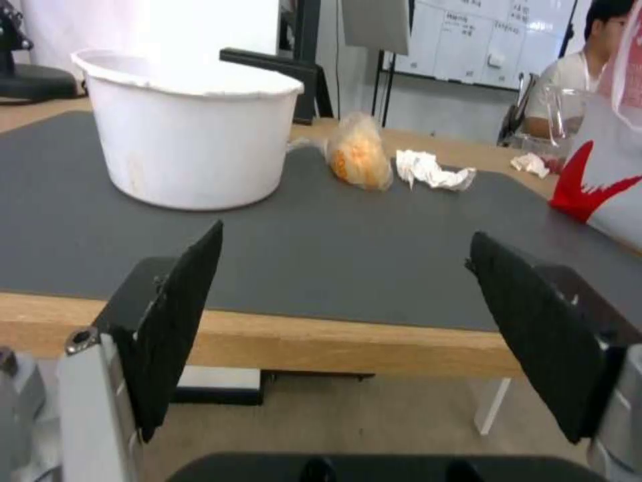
What's the z-distance of the crumpled white tissue at column 431, row 170 from the camera? Roughly is fine. Say it as you would aloud.
Twenty inches.
What's the z-distance of the takeout bag at column 605, row 191 from the camera? Roughly is fine. Say it as you would aloud.
Seventeen inches.
Distance to the surface at column 627, row 235 exceeds distance to the surface at column 102, row 345 by how much? Roughly is fine. Say it as you would aloud.
Thirteen inches.
Kindly provide the distance between the crumpled white tissue at column 431, row 170 and the takeout bag at column 605, row 191. Roughly is fine. Say it as you would aloud.
Nine inches.
Between the surface at column 64, row 33 and the surface at column 410, row 104, which is nearer the lens?
The surface at column 64, row 33.
Distance of the surface at column 239, row 149 from the lens? Roughly is fine. Say it as you would aloud.
Eleven inches.
Distance, the surface at column 410, row 104 to the surface at column 627, row 235? Roughly is fine. Say it as you would aloud.
One hundred eleven inches.
